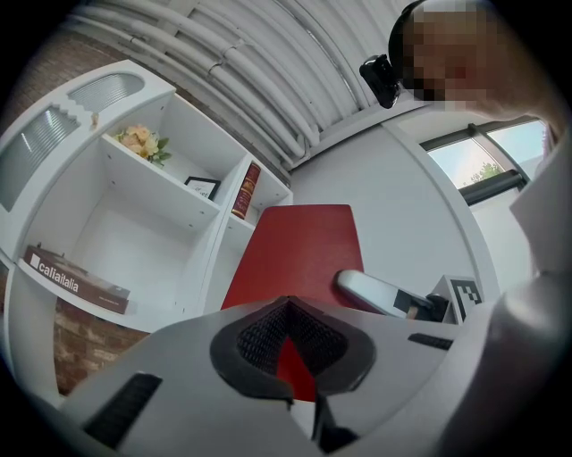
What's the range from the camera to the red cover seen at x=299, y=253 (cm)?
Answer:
17.8cm.
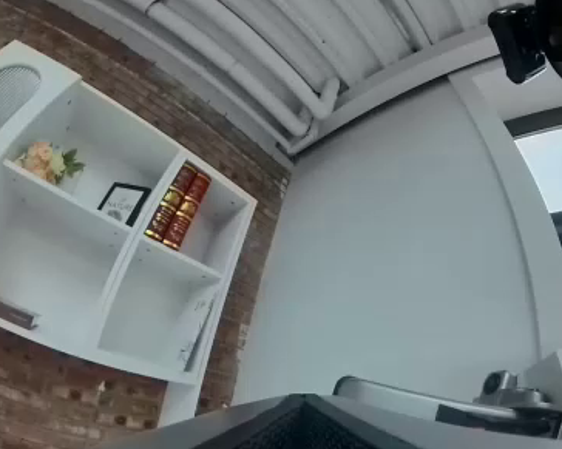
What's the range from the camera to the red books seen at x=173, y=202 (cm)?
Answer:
66.3cm.
